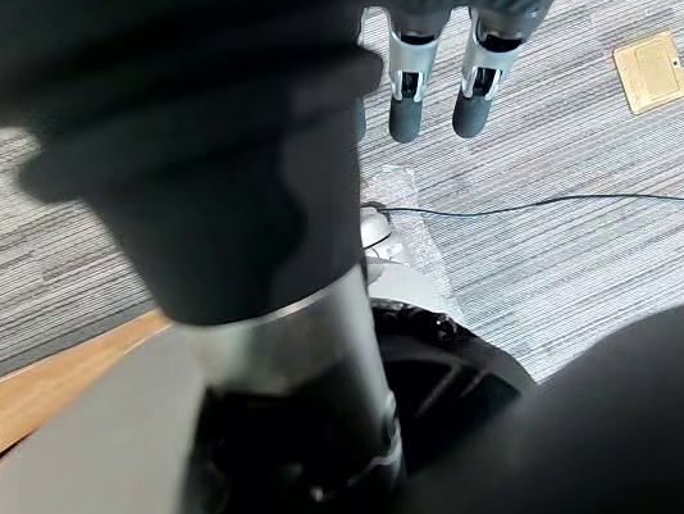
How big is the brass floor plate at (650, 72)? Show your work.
Physical span ≈ 12.0 cm
Opposite edges: (639, 40), (662, 104)
Span in pixels = √((662 − 639)² + (104 − 40)²) = 68 px
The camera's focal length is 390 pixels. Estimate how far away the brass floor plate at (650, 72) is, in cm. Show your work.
Distance = focal length × physical span / span in pixels = 390 × 12.0 / 68 = 68.8 cm
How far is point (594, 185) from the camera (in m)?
0.695
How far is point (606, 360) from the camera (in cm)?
6.9
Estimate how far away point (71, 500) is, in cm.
7.6
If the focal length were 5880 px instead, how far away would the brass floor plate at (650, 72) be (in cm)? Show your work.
Distance = focal length × physical span / span in pixels = 5880 × 12.0 / 68 = 1037.6 cm
